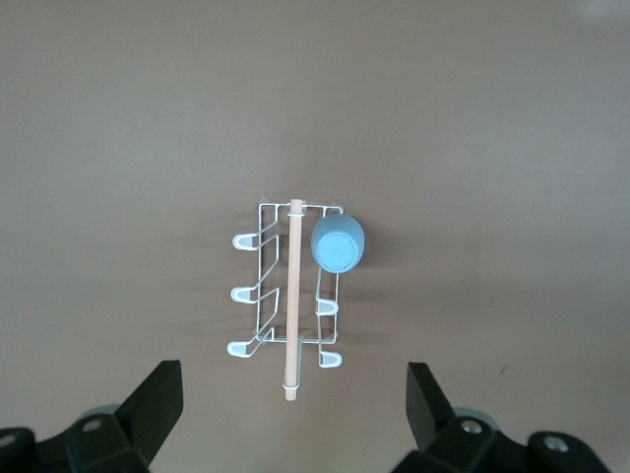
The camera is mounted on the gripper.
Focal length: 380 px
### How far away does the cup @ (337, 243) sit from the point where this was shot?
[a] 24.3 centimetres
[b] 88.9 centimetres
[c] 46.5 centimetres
[c]

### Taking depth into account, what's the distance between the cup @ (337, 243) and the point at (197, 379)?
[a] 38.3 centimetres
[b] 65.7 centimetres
[a]

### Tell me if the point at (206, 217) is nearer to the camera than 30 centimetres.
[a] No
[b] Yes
[a]

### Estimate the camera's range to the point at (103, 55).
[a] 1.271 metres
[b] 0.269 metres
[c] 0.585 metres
[c]

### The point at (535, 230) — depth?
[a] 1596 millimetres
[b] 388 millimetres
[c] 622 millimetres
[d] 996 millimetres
[c]

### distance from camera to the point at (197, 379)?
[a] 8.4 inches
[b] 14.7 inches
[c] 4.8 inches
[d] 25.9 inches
[d]

